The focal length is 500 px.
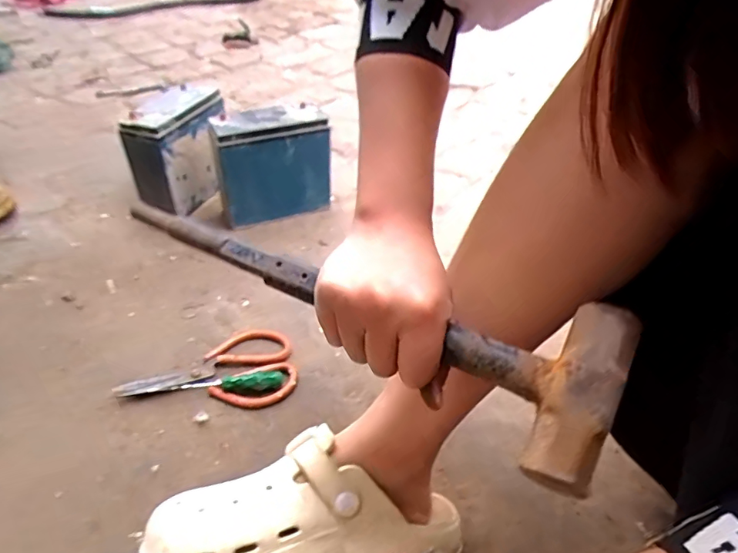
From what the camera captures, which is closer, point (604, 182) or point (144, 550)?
point (604, 182)

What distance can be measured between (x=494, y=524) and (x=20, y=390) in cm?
55.1

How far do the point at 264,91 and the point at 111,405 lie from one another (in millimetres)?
956

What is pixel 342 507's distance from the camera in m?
0.377

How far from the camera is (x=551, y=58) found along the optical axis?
142.8cm

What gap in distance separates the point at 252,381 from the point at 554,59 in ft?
4.349

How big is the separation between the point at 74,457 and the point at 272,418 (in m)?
0.203

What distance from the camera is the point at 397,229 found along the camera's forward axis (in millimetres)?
324

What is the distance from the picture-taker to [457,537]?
41.6 centimetres

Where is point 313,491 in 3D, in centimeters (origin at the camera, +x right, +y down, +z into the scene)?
(-4.2, 16.6, 38.1)

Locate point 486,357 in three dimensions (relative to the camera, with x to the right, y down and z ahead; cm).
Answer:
(6.8, 4.7, 28.8)

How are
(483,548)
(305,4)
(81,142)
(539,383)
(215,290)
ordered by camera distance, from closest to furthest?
1. (539,383)
2. (483,548)
3. (215,290)
4. (81,142)
5. (305,4)

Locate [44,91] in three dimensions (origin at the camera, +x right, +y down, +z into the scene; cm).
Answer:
(-80.9, -46.2, 123.6)

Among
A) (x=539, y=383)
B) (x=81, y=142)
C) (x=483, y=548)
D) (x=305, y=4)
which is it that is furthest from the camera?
(x=305, y=4)

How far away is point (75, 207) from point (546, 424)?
0.858 metres

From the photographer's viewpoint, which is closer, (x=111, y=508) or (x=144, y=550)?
(x=144, y=550)

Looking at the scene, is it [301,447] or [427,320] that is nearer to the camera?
[427,320]

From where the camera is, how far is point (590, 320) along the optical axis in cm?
28.5

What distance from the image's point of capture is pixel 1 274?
0.723 m

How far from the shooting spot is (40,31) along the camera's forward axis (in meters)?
1.533

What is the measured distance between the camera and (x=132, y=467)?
50.7 centimetres

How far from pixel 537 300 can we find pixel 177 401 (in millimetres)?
423

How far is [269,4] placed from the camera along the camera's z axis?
1.795 meters
